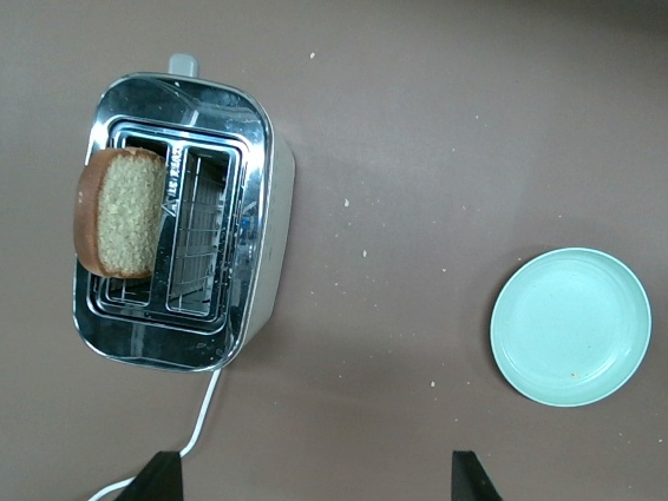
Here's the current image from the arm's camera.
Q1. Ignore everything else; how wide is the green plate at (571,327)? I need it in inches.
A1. I'd say 7.8in.

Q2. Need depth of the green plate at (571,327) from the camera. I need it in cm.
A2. About 57.2cm from the camera.

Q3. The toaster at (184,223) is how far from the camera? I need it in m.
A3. The camera is 0.395m from the toaster at (184,223).

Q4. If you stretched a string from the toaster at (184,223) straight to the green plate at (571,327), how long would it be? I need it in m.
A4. roughly 0.471m

